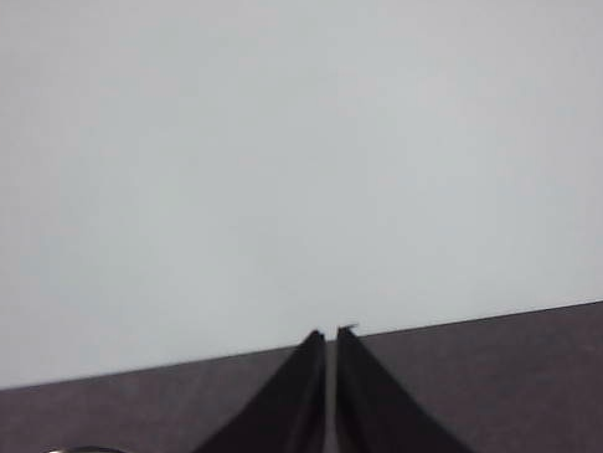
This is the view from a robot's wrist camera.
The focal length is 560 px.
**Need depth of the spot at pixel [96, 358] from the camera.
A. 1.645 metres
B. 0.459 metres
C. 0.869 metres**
C

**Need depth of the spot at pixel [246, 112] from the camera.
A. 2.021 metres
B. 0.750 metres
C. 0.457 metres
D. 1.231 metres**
B

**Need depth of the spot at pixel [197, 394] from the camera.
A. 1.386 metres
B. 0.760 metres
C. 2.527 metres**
B

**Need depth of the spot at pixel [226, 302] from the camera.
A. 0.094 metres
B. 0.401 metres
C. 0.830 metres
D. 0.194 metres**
C

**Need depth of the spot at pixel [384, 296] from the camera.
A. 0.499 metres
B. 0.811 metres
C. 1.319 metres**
B

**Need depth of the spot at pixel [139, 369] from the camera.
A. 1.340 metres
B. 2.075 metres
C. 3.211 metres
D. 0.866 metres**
D

